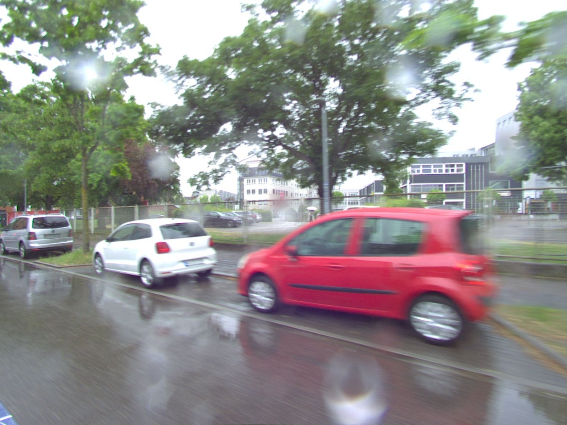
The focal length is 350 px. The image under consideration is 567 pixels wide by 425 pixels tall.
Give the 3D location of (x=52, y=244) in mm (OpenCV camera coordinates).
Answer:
(-8785, 1167, 12837)

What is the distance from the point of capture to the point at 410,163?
1699 centimetres

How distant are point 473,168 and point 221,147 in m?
69.6

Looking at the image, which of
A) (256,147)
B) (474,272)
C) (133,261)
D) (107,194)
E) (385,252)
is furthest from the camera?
(107,194)

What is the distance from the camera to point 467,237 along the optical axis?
416 centimetres

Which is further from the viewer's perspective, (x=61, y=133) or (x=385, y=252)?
(x=61, y=133)

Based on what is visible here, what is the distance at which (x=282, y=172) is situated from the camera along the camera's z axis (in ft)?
68.0

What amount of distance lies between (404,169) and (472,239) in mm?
14560

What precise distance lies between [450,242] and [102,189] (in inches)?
813

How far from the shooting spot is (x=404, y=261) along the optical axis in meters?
4.37

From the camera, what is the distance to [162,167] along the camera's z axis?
75.5ft

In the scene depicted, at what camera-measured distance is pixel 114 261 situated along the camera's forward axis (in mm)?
8191

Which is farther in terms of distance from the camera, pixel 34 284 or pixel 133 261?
pixel 34 284

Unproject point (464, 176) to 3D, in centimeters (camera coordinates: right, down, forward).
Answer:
(3498, -686, 7168)

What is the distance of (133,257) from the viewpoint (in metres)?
7.61

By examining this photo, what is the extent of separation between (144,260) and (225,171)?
843 centimetres

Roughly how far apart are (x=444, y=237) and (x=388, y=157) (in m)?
12.8

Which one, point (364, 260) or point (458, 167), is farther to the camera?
point (458, 167)

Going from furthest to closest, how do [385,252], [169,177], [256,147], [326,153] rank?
[169,177], [256,147], [326,153], [385,252]

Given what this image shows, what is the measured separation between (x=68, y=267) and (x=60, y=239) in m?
3.56

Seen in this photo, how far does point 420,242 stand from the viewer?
14.5ft

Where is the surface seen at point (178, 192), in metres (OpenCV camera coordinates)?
(-7.19, -1.30, 23.63)

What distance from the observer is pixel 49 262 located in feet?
36.2
